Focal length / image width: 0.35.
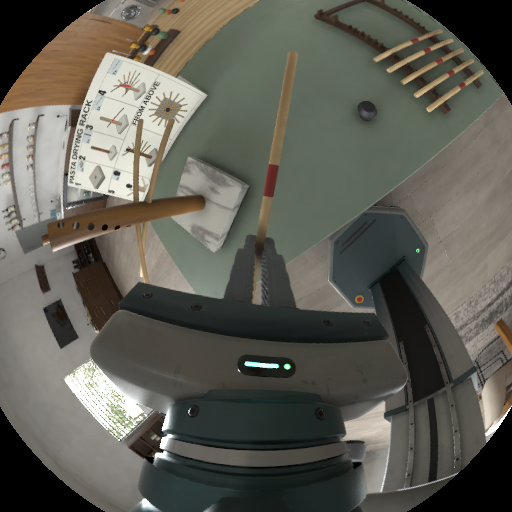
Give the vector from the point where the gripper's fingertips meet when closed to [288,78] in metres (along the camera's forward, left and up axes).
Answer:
(-0.096, -0.029, 0.162)

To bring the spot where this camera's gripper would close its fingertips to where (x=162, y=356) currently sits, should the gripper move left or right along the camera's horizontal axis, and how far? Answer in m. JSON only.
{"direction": "left", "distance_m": 0.033}

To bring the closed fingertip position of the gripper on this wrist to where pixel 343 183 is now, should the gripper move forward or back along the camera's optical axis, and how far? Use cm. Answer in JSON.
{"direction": "forward", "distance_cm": 6.8}

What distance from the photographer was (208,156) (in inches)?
14.66

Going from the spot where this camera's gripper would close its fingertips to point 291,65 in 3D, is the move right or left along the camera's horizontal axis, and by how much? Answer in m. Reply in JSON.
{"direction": "right", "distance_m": 0.033}

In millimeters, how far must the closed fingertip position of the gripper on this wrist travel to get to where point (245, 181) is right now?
209

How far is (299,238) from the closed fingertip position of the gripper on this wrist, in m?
0.16

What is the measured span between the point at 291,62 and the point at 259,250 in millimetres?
212

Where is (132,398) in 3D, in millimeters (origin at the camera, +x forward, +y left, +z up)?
(48, 55, -64)

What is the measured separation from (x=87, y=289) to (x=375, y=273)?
4489 mm

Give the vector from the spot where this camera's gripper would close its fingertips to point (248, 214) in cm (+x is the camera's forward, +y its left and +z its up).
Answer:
(17.0, 1.9, 7.7)

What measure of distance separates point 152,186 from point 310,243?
30.3 cm

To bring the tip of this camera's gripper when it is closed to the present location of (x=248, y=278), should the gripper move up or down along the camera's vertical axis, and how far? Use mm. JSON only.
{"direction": "down", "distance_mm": 27}

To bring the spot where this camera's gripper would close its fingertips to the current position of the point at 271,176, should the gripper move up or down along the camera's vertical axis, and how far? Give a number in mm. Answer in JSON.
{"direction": "up", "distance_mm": 63}

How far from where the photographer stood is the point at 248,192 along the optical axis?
0.36 meters

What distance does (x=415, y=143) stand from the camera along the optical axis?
7.23 inches

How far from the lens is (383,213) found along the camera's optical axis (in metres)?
0.65

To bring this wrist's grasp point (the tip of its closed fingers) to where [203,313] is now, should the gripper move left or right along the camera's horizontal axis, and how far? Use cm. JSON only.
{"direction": "left", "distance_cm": 2.4}

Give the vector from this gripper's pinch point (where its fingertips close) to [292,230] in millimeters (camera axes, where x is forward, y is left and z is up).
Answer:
(140, -69, 38)

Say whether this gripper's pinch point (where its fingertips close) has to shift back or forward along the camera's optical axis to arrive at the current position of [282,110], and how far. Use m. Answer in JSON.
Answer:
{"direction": "back", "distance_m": 0.079}
